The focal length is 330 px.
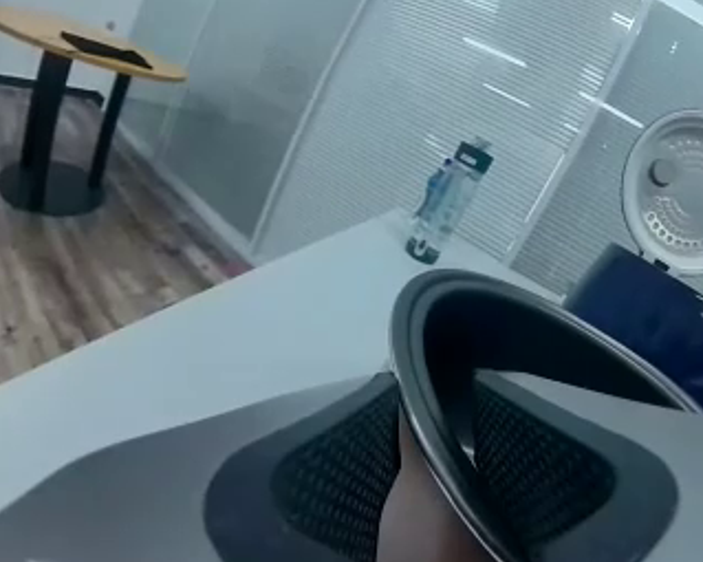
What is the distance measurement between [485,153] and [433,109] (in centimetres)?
75.9

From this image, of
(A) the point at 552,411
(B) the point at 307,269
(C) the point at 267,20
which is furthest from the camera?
(C) the point at 267,20

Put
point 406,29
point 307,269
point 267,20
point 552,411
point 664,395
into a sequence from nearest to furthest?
point 552,411 < point 664,395 < point 307,269 < point 406,29 < point 267,20

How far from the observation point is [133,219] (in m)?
1.595

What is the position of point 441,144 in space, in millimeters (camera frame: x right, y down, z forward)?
(333, -519, 1165)

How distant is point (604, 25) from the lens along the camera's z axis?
29.05 inches

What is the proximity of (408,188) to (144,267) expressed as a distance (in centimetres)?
115.7

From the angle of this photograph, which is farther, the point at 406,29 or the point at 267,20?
the point at 267,20

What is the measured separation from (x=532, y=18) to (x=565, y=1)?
0.498 ft

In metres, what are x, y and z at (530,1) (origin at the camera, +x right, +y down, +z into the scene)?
(0.627, -1.039, 0.845)

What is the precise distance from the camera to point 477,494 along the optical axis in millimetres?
97

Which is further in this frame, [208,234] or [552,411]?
[208,234]

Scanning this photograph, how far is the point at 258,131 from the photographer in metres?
1.606

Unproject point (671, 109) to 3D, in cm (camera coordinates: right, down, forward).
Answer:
(108.5, -55.7, 71.1)

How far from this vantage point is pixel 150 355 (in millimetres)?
241

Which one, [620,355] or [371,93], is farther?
[371,93]

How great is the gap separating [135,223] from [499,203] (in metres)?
1.676

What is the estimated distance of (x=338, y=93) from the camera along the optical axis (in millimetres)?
1338

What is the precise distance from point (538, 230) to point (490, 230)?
181 millimetres

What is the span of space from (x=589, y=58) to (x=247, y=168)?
64.81 inches

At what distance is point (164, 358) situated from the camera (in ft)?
0.805

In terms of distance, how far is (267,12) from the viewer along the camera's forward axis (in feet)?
4.731

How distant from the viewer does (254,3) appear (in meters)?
1.475
